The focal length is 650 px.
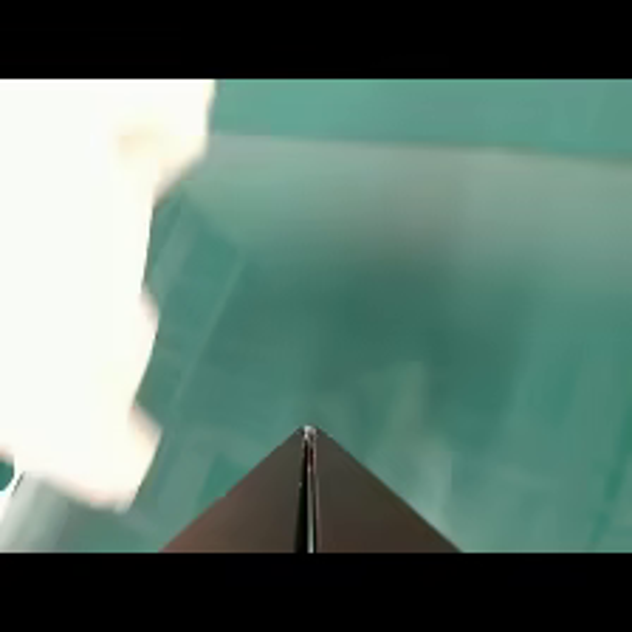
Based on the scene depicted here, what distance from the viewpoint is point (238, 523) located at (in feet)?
0.368

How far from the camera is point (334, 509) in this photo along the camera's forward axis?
119 millimetres

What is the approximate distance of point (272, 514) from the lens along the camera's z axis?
0.116m

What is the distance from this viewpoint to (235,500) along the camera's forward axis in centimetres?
12.2

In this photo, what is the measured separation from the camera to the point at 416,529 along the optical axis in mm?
110

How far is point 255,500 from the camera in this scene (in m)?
0.122

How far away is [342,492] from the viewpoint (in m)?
0.125
